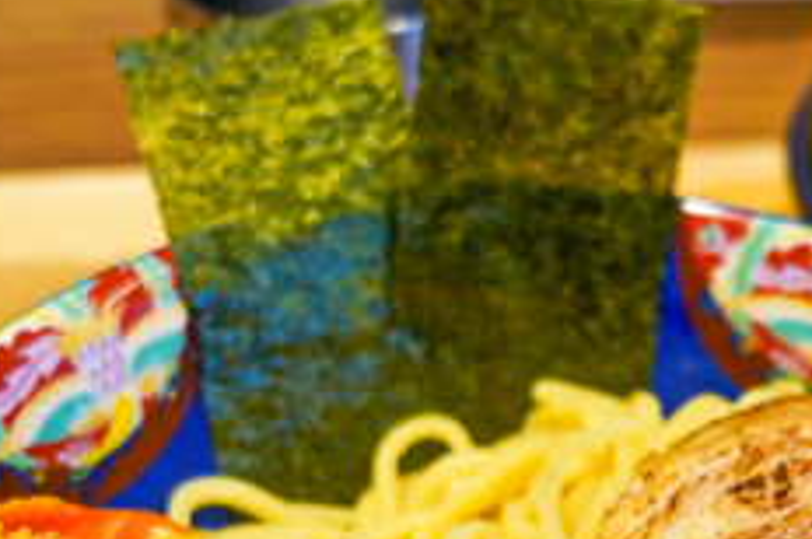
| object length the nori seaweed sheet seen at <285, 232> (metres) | 0.094 |
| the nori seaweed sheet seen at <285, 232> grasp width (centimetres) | 4.4 |
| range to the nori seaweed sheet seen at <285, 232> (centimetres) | 42.4 |
